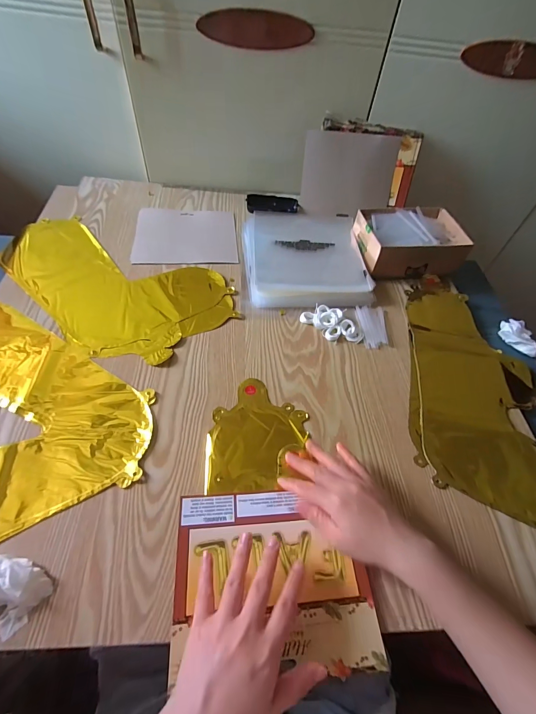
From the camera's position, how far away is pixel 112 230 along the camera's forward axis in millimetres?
664

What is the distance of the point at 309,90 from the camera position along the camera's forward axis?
655 mm

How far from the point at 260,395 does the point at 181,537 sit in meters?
0.198

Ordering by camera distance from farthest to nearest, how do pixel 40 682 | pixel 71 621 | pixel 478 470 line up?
pixel 40 682 > pixel 478 470 > pixel 71 621

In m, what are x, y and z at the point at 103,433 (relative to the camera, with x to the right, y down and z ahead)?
(-0.207, 0.096, 0.423)

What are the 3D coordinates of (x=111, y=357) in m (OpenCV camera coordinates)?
(-0.228, 0.001, 0.491)

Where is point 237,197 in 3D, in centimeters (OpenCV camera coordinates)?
(-6.9, -36.3, 76.7)

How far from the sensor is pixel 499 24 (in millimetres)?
775

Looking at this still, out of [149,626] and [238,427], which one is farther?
[238,427]

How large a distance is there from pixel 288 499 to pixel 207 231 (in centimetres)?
54.1

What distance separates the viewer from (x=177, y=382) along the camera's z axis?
477 mm

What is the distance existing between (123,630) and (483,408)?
0.513m

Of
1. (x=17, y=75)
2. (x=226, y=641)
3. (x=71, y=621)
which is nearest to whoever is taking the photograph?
(x=226, y=641)

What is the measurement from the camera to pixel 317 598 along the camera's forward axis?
335 millimetres

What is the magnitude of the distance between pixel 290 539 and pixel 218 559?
0.078 m

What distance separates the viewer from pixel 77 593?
0.327m

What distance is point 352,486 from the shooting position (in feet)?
1.147

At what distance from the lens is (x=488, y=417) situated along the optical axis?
0.480m

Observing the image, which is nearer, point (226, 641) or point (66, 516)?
point (226, 641)

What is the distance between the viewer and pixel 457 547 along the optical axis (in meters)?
0.379

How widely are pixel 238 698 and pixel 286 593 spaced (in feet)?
0.246

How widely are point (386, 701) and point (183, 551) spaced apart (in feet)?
1.125

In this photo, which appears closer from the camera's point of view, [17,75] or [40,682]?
[40,682]
